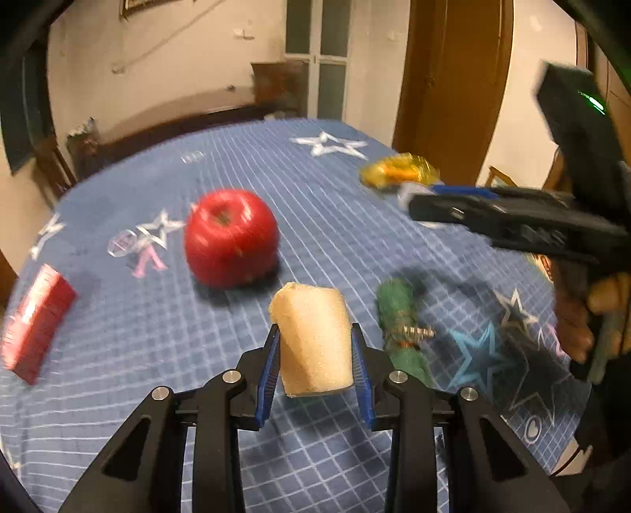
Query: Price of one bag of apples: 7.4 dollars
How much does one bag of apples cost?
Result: One bag of apples costs 7.4 dollars.
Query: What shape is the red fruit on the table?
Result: The red fruit is round.
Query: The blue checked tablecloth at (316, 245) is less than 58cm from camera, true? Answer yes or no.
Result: Yes.
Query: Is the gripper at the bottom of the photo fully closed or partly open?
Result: Partly open
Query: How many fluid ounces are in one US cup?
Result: There are 8 fluid ounces in one US cup.
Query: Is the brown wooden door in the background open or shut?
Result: It looks shut
